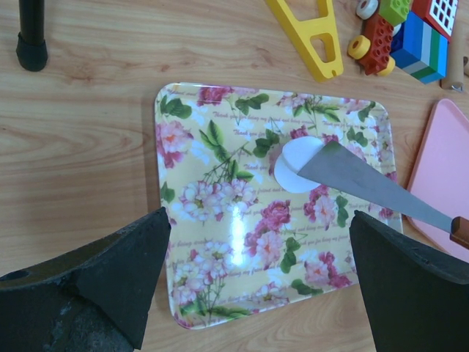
Q1. How far forward until the jaws are level with the floral tray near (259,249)?
A1. ~6.2 cm

